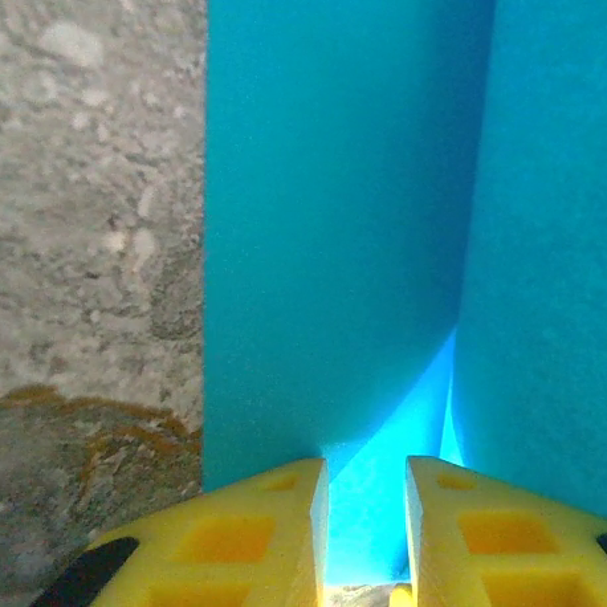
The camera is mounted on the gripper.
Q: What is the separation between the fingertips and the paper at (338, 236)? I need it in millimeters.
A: Around 48 millimeters to the paper at (338, 236).
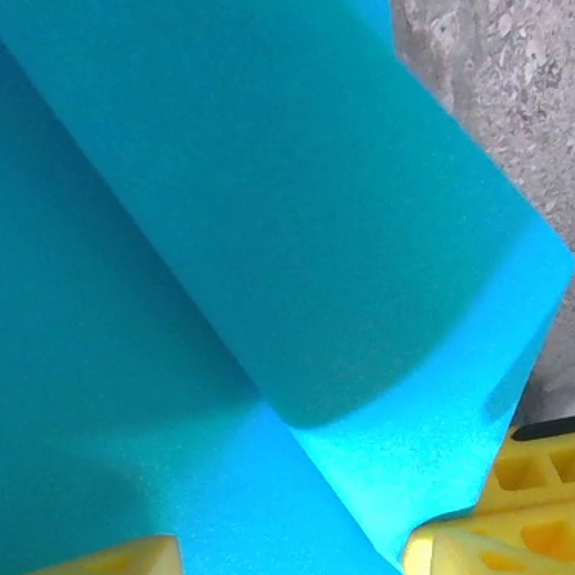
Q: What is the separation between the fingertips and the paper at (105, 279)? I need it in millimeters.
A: Around 52 millimeters to the paper at (105, 279).
